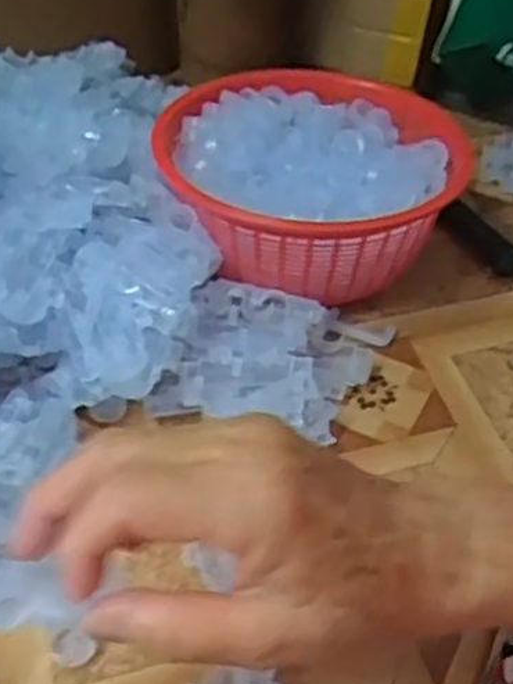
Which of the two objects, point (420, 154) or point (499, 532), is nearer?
point (499, 532)

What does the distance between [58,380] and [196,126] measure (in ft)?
0.716

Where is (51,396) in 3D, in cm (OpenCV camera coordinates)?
(-10.4, 2.8, 45.7)

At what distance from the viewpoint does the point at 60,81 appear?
2.066ft

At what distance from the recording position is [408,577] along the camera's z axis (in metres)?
0.282

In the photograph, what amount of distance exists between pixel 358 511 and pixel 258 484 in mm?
37

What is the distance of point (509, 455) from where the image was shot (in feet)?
1.557

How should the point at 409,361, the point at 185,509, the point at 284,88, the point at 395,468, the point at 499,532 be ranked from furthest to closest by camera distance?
the point at 284,88 → the point at 409,361 → the point at 395,468 → the point at 499,532 → the point at 185,509

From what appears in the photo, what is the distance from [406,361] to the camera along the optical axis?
529 mm

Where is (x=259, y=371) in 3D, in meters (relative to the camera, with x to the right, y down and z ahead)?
(0.002, 0.016, 0.482)

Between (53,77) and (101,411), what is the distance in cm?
27.2

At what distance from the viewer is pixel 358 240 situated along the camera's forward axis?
0.504 metres

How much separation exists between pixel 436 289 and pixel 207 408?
0.648ft

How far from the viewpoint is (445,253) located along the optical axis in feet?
2.013

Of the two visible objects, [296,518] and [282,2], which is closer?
[296,518]

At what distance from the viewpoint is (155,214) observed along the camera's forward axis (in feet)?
1.777

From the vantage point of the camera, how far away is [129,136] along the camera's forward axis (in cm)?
56.4

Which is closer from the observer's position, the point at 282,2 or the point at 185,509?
the point at 185,509

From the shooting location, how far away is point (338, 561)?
26.9 cm

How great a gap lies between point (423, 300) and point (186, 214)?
0.528 feet

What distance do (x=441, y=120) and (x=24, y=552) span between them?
0.448m

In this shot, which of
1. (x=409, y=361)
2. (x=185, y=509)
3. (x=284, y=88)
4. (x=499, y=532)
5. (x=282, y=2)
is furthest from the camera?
(x=282, y=2)

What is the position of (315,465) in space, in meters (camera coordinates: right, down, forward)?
(0.018, 0.039, 0.280)
